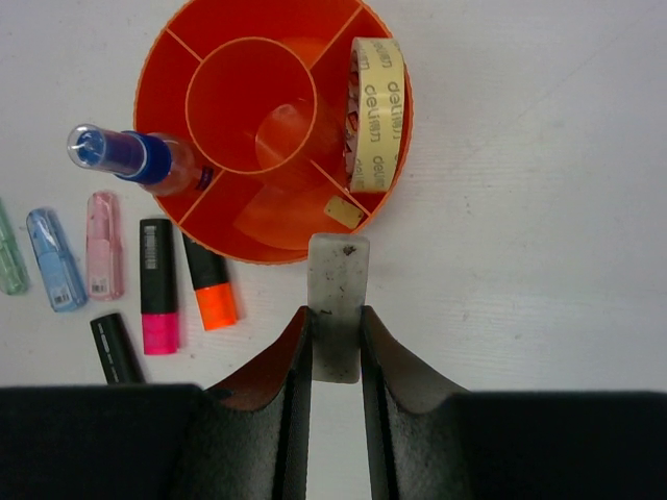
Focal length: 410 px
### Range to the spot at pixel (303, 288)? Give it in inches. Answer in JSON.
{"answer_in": 12}

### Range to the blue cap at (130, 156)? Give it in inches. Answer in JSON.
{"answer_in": 7}

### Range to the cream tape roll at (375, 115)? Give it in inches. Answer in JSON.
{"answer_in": 6}

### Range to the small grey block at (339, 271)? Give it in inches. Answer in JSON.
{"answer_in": 6}

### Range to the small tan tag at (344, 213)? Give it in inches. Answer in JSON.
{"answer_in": 9}

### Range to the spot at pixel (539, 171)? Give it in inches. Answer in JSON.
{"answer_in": 11}

